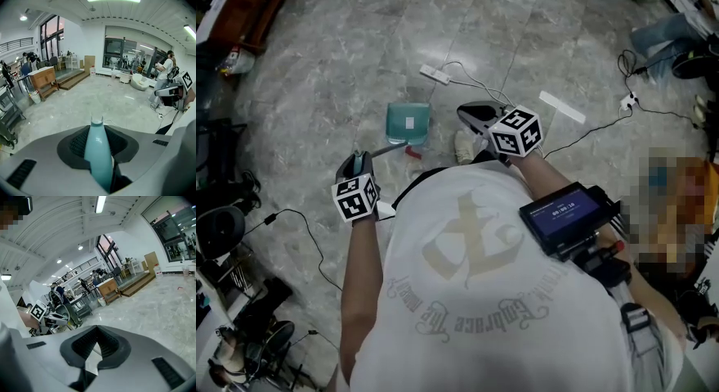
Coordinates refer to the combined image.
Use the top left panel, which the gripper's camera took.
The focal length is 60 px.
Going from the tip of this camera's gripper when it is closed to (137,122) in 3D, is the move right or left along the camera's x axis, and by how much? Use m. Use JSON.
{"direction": "right", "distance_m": 0.778}

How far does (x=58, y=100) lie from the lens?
1.254m

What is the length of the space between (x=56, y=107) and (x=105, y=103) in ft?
3.694

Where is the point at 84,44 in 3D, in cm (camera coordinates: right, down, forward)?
(-63.3, -272.0, 223.7)

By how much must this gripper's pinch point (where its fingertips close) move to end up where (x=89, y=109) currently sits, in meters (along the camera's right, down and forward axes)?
(-0.177, 0.180, 1.051)

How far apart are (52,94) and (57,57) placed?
3821mm

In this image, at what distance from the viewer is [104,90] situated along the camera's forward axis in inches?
69.84

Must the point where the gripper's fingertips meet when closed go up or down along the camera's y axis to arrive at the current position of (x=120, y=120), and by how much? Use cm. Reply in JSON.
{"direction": "down", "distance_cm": 36.9}

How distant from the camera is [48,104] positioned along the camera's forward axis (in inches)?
44.13

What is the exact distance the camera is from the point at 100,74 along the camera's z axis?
297.4 cm

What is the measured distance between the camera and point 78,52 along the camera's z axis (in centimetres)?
255.3

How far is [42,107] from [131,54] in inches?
163.23

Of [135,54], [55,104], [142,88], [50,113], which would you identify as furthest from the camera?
[135,54]

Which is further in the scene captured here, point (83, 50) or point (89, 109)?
point (83, 50)

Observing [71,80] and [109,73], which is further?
[109,73]

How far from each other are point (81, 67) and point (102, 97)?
252.7 cm

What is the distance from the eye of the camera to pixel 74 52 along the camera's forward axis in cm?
259.0

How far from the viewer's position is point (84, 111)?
1096 millimetres

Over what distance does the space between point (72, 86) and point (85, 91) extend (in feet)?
1.736

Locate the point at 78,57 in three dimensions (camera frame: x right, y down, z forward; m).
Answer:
(-1.030, -2.249, 2.725)

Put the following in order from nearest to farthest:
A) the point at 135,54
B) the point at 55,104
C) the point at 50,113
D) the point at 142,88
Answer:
the point at 50,113, the point at 55,104, the point at 142,88, the point at 135,54

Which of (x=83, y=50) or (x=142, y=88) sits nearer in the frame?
(x=142, y=88)

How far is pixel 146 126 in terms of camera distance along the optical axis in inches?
35.02

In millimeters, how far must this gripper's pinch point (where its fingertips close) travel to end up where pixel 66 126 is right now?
975

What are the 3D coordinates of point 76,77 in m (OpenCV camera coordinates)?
(-0.902, -0.895, 2.298)

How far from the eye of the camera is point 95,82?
2.175 metres

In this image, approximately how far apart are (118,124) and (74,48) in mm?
3900
